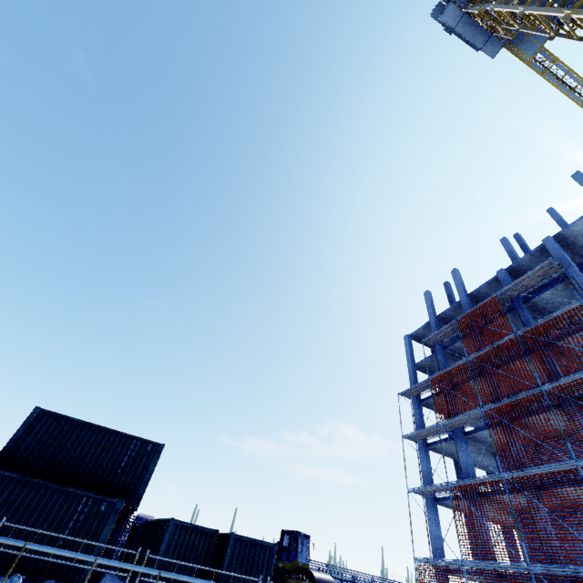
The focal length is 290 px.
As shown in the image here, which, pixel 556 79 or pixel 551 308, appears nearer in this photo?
pixel 551 308

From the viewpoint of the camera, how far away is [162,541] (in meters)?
13.2

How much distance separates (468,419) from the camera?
70.4ft

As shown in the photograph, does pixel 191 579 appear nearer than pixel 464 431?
Yes

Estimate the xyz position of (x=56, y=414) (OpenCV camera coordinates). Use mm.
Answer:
(-11025, 5737, 13648)

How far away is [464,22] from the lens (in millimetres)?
23156

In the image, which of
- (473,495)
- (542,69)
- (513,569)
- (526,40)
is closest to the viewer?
(513,569)

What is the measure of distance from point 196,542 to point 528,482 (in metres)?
17.6

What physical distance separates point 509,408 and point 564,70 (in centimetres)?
3979

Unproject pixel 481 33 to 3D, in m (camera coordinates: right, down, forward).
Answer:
(15.27, -20.76, 23.44)

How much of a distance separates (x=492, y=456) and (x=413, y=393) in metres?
7.53

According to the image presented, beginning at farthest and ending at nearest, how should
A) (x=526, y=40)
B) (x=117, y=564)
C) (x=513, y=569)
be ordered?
(x=526, y=40) > (x=513, y=569) > (x=117, y=564)

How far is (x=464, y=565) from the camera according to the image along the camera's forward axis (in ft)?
56.0

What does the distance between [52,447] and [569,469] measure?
25389 millimetres

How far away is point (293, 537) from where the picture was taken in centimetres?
1758

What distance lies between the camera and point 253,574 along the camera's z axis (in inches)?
530

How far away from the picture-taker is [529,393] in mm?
17828

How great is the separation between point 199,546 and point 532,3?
32130mm

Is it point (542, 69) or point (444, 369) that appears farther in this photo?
point (542, 69)

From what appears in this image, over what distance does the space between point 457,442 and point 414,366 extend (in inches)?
358

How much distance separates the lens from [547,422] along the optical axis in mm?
17578

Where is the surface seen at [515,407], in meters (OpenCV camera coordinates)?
(14.77, 7.67, 19.25)

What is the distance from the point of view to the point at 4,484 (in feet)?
35.2
